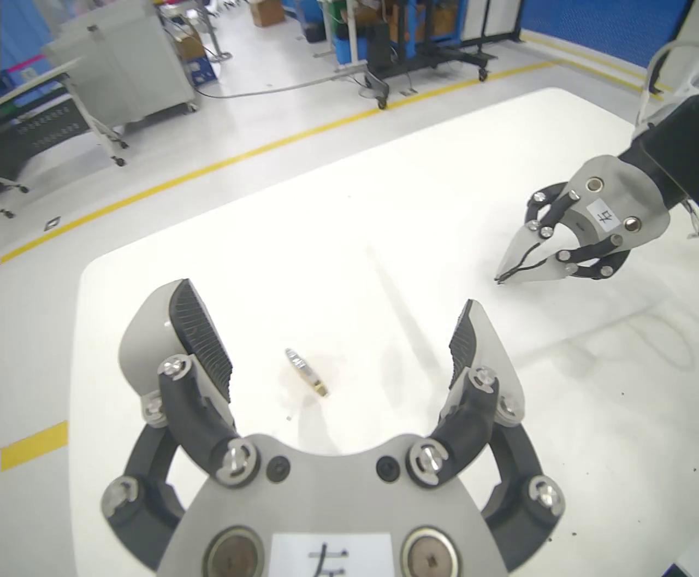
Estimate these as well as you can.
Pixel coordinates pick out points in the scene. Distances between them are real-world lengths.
Q1. Tell me the distance between point (412,10) and point (458,39).
A1. 0.56 m.

Q2. Quick one: point (617,339) or point (165,178), which is farther out from the camera?
A2. Point (165,178).

Q3. Compare the depth of point (356,284) and point (458,39); which is closer to the camera?
A3. Point (356,284).

Q4. I want to know how far point (102,208) is from the camera.
A4. 1.73 m.

Q5. depth of point (405,10)
A5. 1.75 m.

